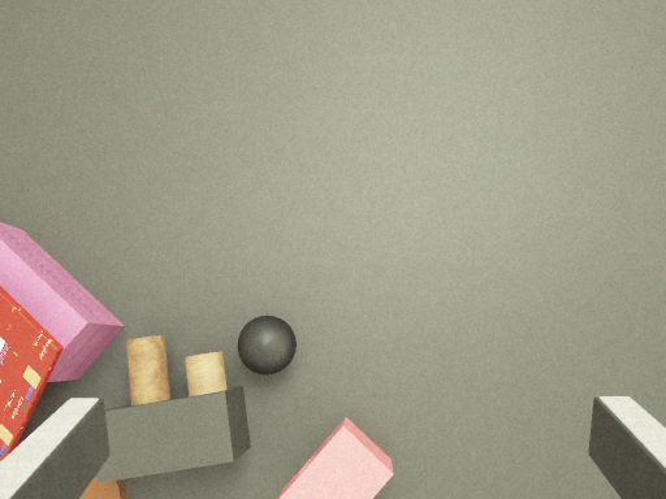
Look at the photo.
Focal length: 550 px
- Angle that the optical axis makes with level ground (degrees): 79°
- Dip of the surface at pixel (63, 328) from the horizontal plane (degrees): 0°
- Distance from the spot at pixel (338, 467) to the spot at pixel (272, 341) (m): 0.094 m
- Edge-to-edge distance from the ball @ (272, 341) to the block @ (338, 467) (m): 0.056 m
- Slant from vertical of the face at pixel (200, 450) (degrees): 90°
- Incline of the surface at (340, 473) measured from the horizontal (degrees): 0°
